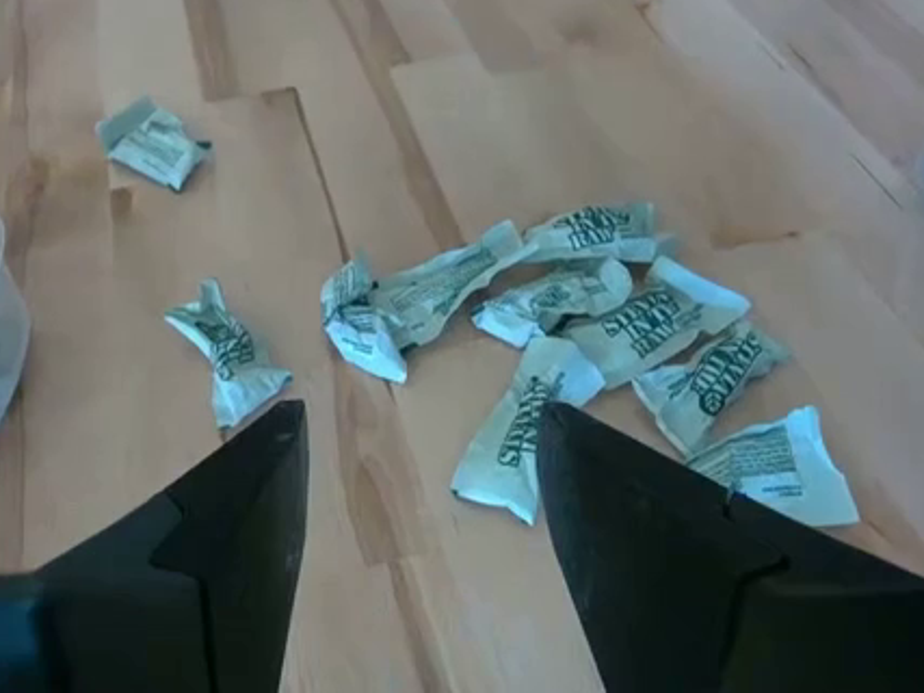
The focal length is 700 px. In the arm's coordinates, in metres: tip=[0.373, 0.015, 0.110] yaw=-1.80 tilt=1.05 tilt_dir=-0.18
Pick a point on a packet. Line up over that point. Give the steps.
Packet: at (555, 377)
Going straight down, the gripper lands at: (430, 624)
Error right in the image ≈ 0.043 m
Error up in the image ≈ 0.068 m
Image right, in the arm's axes = (cos(yaw), sin(yaw)) = (cos(-1.80), sin(-1.80)) = (-0.227, -0.974)
Image up, in the arm's axes = (-sin(yaw), cos(yaw)) = (0.974, -0.227)
Move = error right · image right + error up · image up = 0.043 · (-0.227, -0.974) + 0.068 · (0.974, -0.227) = (0.056, -0.057) m
Goal = tip + move = (0.373, 0.015) + (0.056, -0.057) = (0.429, -0.042) m
Distance to move = √(0.056² + (-0.057)²) = 0.080 m
Already lined up (within 0.02 m)? 0.080 ≥ 0.02, so no
